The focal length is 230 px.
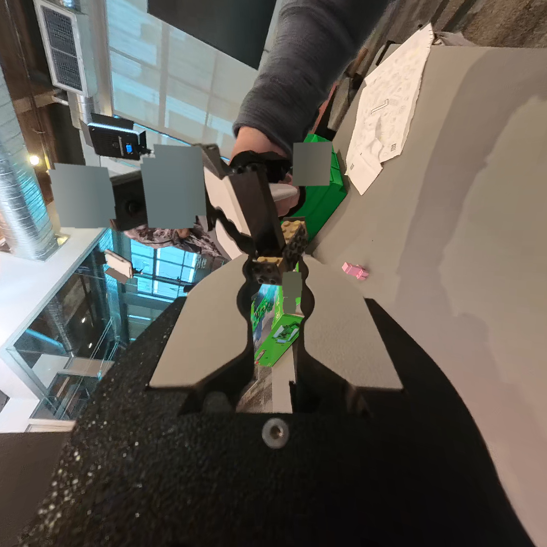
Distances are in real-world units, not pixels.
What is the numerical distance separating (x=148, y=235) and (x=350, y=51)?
1719mm

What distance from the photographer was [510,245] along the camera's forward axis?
22.1 cm

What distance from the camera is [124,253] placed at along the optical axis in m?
4.922

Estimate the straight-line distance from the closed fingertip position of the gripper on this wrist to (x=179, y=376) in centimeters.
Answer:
9.2

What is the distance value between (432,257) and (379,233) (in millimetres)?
117

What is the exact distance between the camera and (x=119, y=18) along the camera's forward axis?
112.47 inches

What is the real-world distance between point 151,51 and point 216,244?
4395 mm

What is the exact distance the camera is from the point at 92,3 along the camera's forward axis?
264.8cm

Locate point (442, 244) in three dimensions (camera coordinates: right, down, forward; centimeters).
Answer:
(21.0, -3.6, 28.6)

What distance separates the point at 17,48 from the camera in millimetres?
2192

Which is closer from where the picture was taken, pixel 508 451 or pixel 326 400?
pixel 326 400

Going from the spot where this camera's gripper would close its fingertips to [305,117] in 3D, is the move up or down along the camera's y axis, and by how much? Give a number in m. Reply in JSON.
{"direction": "up", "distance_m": 0.150}

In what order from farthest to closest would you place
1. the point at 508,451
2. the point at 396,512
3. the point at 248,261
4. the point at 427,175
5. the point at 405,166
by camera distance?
the point at 405,166 > the point at 427,175 > the point at 508,451 > the point at 248,261 > the point at 396,512

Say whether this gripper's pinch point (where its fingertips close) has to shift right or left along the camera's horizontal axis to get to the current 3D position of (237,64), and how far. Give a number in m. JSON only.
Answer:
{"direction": "left", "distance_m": 0.505}

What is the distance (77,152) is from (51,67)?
4.289 ft

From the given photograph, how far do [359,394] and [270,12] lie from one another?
112.95 inches

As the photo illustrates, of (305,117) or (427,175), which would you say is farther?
(427,175)

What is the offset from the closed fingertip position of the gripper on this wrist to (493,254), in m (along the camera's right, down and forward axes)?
(0.222, -0.010, 0.087)

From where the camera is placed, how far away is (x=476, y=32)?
110.3cm

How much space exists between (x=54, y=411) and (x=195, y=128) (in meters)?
4.620

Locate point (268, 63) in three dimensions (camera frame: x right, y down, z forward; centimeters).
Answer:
(-0.5, -20.6, 22.5)

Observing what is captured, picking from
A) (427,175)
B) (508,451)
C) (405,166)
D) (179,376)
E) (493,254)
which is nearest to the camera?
(179,376)

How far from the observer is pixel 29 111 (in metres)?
2.588

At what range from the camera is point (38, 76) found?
2776 millimetres

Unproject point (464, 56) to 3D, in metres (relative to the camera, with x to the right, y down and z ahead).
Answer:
(0.268, -0.304, 0.322)

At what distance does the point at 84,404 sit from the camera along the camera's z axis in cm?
352.6

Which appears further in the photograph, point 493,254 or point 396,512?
point 493,254
